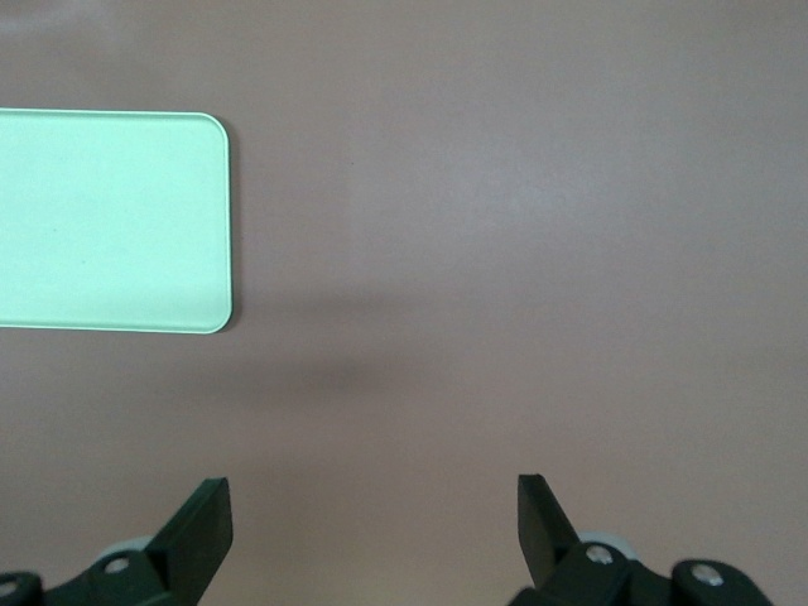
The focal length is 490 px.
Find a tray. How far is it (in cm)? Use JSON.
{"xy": [116, 196], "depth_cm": 59.5}
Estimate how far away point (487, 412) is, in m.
0.621
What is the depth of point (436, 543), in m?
0.649
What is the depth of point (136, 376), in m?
0.631
